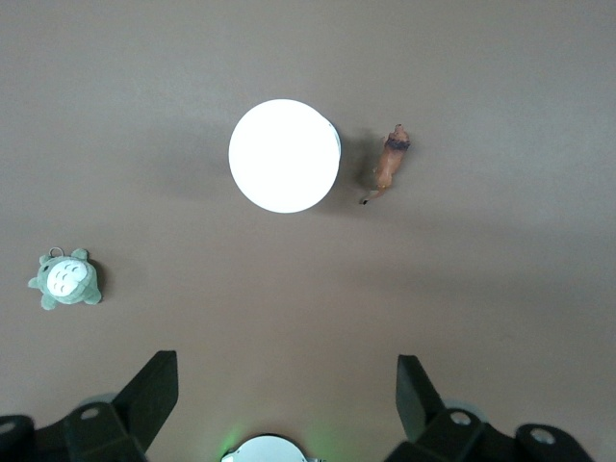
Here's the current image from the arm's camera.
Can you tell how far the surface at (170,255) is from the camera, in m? The camera is 0.648 m from the surface at (170,255).
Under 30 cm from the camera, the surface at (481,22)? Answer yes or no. no
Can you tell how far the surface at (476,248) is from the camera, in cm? 63.1 cm.
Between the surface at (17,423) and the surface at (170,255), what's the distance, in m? Best guess: 0.573 m.
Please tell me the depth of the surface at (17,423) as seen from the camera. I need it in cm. It's 10.0 cm away.
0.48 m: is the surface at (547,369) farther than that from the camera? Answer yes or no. yes
